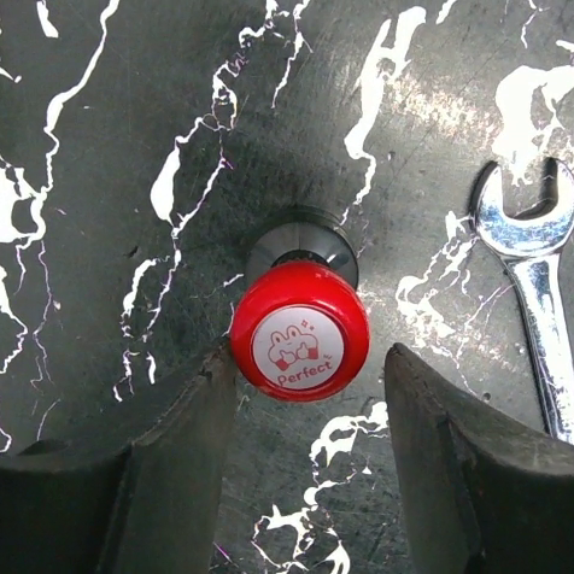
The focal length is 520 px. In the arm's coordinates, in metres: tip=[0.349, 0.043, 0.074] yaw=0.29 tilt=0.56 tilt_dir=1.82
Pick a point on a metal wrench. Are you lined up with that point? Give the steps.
Metal wrench: at (526, 239)
Where the gripper would land: (307, 351)
Error right in the image ≈ 0.080 m
Error up in the image ≈ 0.021 m
Image right, in the arm's axes = (cos(yaw), sin(yaw)) = (cos(0.29), sin(0.29)) = (0.958, 0.286)
Image up, in the arm's axes = (-sin(yaw), cos(yaw)) = (-0.286, 0.958)
Move = error right × image right + error up × image up = 0.080 × (0.958, 0.286) + 0.021 × (-0.286, 0.958) = (0.071, 0.043) m
Goal = tip + move = (0.349, 0.043) + (0.071, 0.043) = (0.420, 0.086) m
Distance to move = √(0.071² + 0.043²) = 0.083 m
Lined up (within 0.02 m)? 0.083 ≥ 0.02, so no
